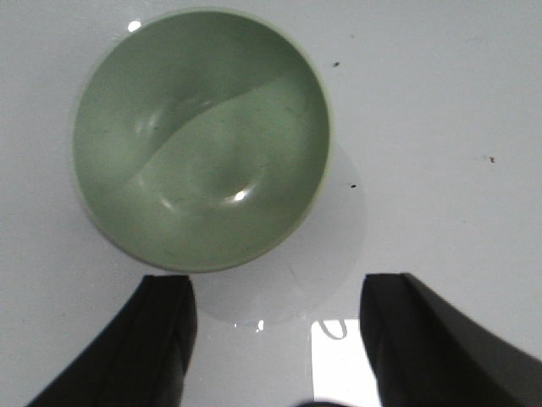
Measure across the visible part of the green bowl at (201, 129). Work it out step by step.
True span ~ 13.6 cm
Edge pixels: (73, 141), (329, 141)
Span in the image = 329 - 73 = 256 px
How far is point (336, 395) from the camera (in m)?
0.253
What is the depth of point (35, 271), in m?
0.266
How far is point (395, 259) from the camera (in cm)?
26.3
